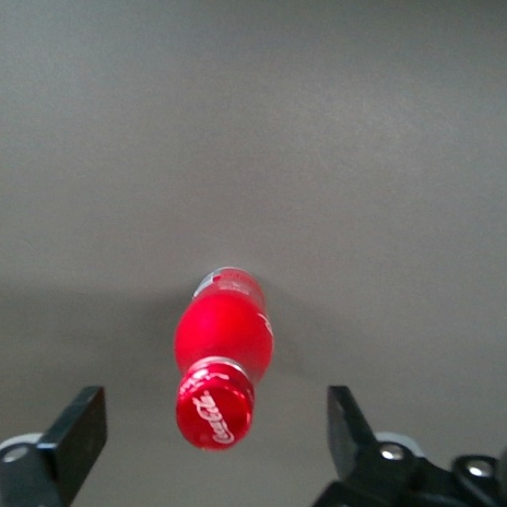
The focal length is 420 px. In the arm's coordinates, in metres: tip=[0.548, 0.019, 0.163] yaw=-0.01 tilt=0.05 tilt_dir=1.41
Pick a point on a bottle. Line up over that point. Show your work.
Bottle: at (224, 337)
Going straight down, the gripper lands at: (211, 397)
Gap right in the image ≈ 0.004 m
Gap up in the image ≈ 0.015 m
Image right, in the arm's axes = (cos(yaw), sin(yaw)) = (cos(-0.01), sin(-0.01)) = (1.000, -0.010)
Image up, in the arm's axes = (-sin(yaw), cos(yaw)) = (0.010, 1.000)
Move = gap right × image right + gap up × image up = 0.004 × (1.000, -0.010) + 0.015 × (0.010, 1.000) = (0.004, 0.015) m
New position = tip + move = (0.548, 0.019) + (0.004, 0.015) = (0.552, 0.034) m
Distance to move = √(0.004² + 0.015²) = 0.016 m
Already lined up (within 0.02 m)? 0.016 < 0.02, so yes
